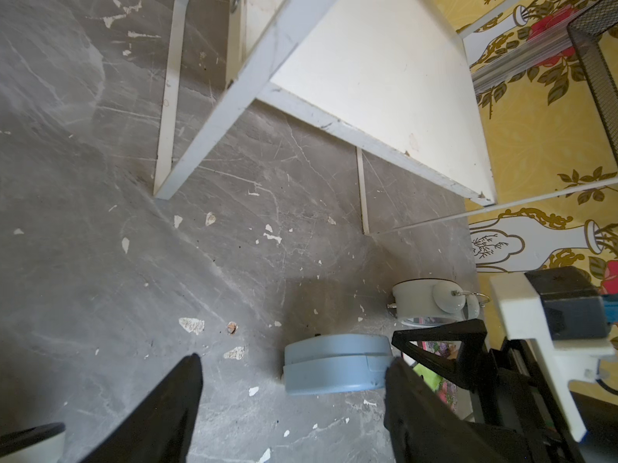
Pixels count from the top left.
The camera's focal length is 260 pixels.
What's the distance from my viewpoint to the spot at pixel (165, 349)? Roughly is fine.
Looking through the camera, the spot at pixel (165, 349) is about 20 cm away.
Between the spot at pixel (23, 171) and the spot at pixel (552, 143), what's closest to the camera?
Measured from the camera, the closer of the spot at pixel (23, 171) and the spot at pixel (552, 143) is the spot at pixel (23, 171).
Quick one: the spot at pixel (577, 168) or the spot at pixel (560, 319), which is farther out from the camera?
Checking the spot at pixel (560, 319) against the spot at pixel (577, 168), the farther from the camera turns out to be the spot at pixel (577, 168).
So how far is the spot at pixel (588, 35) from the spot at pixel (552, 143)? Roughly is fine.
Straight-line distance, the spot at pixel (588, 35) to the spot at pixel (552, 143): 22 cm.
